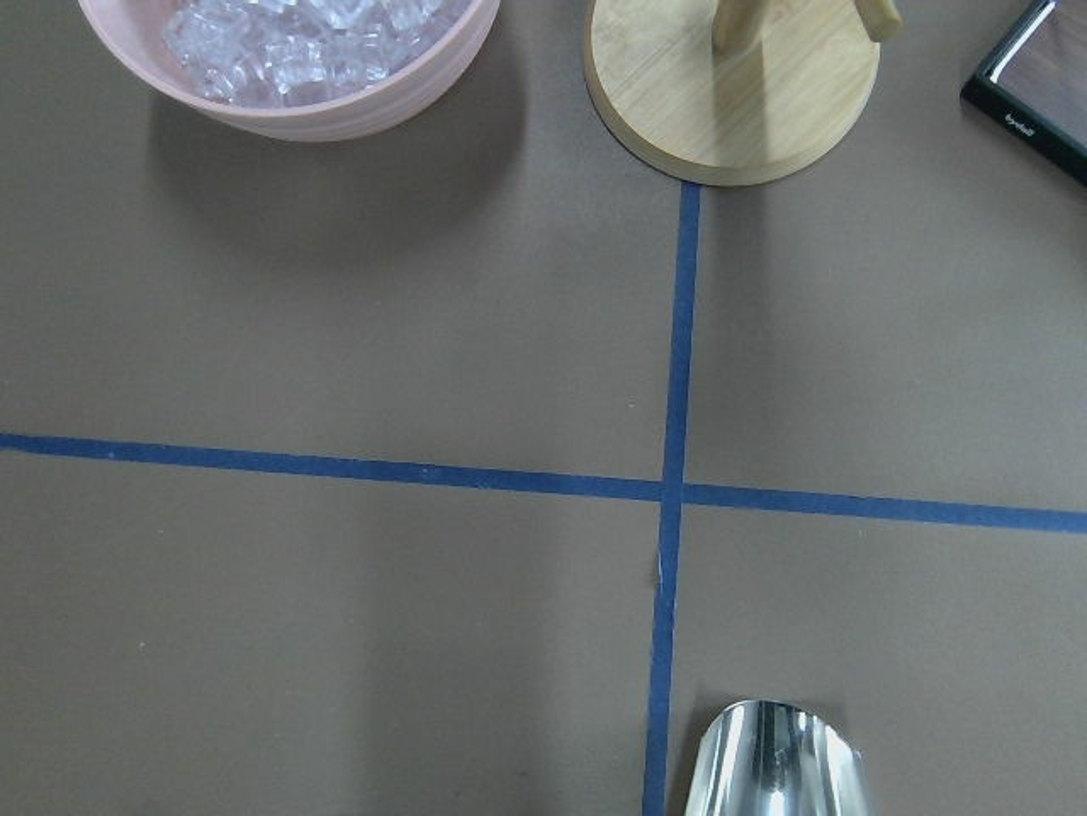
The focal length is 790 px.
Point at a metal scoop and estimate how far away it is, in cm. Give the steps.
Position in the image: (771, 760)
Endpoints: (697, 758), (860, 758)
Size in pixels = 860 - 697 = 163 px
True size ≈ 7.4 cm
Depth = focal length * true size / size in pixels = 790 * 7.4 / 163 = 35.9 cm
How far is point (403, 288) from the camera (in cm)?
40.7
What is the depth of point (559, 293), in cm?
40.1
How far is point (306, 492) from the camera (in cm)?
39.8
